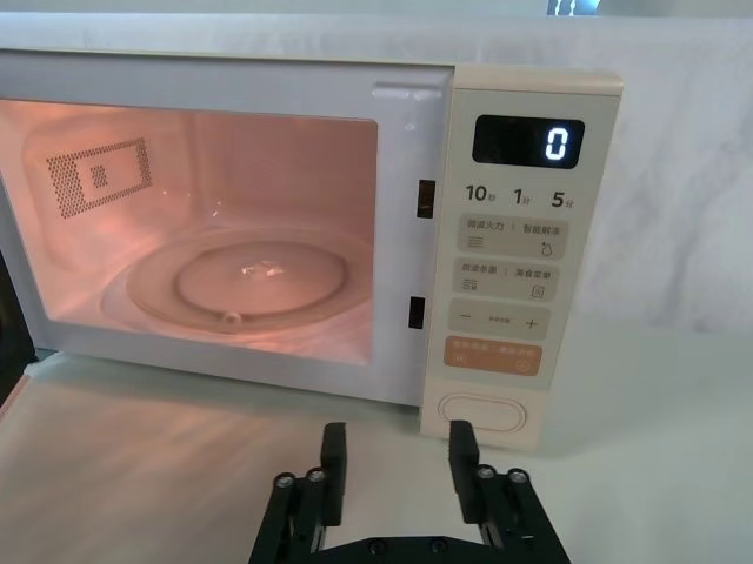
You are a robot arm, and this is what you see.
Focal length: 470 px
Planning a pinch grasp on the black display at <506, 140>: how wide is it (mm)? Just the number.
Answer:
25
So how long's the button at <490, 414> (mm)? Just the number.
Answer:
63
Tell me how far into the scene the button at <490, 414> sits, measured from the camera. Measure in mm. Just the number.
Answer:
347
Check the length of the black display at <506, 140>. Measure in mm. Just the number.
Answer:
57
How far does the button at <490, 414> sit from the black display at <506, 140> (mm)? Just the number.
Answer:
199
